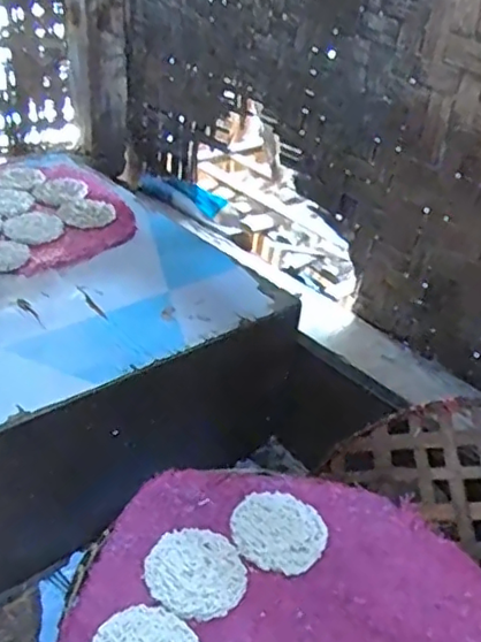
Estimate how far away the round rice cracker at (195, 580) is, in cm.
53.9
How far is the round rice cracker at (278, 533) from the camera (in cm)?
57.8
